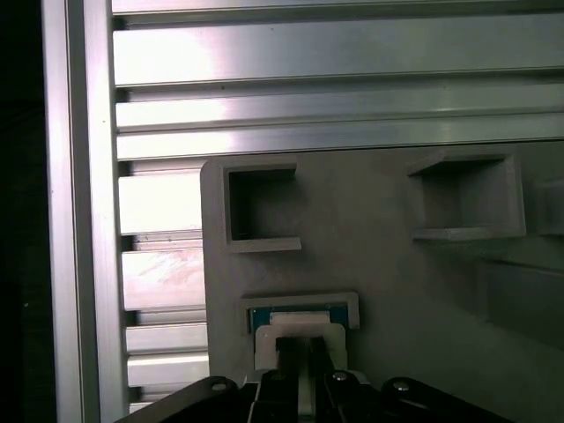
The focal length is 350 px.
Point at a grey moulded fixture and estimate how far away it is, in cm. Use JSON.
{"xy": [469, 194], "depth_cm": 17.4}
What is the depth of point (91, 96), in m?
0.187
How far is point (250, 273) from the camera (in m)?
0.180
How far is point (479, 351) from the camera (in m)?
0.181
